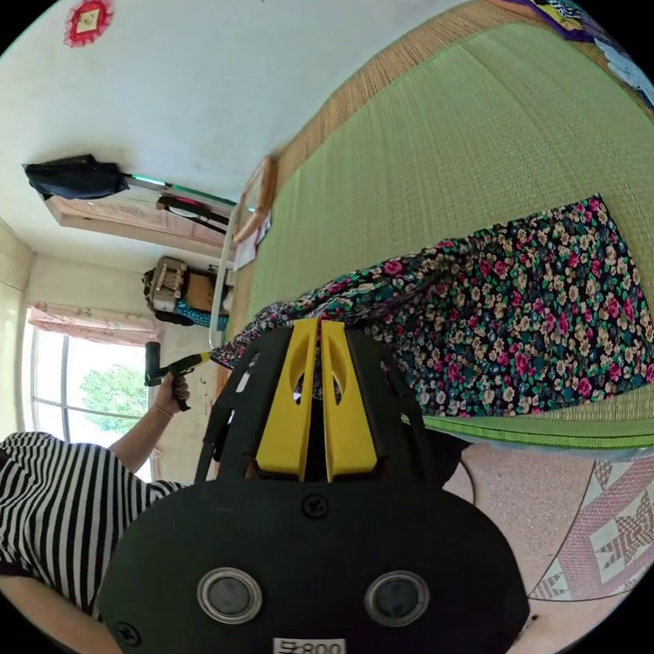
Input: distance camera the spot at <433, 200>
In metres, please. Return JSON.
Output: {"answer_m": 0.390}
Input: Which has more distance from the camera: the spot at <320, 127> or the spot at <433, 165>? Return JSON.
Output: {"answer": "spot at <320, 127>"}
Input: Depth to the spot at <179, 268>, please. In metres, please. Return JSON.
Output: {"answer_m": 2.542}
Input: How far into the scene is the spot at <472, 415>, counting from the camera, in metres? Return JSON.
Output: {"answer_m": 0.281}
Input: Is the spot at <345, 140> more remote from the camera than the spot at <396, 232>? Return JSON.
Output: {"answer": true}
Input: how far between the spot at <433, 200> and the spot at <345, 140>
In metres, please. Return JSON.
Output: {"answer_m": 0.483}
